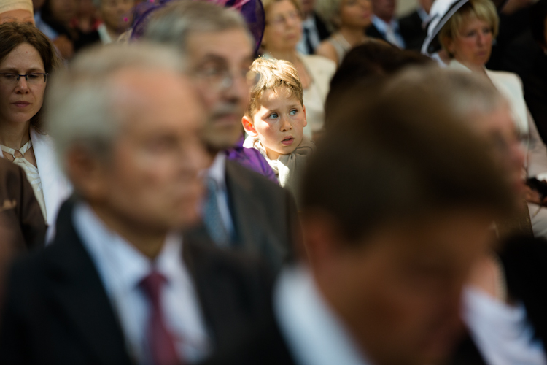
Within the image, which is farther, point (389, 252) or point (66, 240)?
point (66, 240)

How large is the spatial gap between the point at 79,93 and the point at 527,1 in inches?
396

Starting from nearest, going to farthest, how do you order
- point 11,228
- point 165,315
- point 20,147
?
1. point 165,315
2. point 11,228
3. point 20,147

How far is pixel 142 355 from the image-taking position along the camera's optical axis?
2.63 metres

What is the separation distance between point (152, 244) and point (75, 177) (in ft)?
0.75

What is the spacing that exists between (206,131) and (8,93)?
232 cm

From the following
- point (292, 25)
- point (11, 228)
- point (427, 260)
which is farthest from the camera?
point (292, 25)

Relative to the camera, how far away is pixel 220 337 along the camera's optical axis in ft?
8.79

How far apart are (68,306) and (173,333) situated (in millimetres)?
229

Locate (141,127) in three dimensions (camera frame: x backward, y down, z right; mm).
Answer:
(-2660, -117, -281)

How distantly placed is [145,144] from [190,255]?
13.4 inches

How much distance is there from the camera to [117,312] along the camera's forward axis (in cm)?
268

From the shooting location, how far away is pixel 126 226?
9.10 ft

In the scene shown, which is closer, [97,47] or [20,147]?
[97,47]

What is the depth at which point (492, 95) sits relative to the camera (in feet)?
10.4

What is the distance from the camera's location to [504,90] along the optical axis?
8.35 m

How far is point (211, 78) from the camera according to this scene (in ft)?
12.4

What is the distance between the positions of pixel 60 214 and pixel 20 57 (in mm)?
2967

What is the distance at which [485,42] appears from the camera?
8.45 meters

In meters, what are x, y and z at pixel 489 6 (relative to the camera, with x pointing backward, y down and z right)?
(-8.57, -1.21, 1.48)

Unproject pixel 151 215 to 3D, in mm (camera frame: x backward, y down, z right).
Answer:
(-2711, 72, -265)

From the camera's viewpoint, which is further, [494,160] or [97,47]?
[97,47]

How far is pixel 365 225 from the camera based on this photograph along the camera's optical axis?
4.94 feet
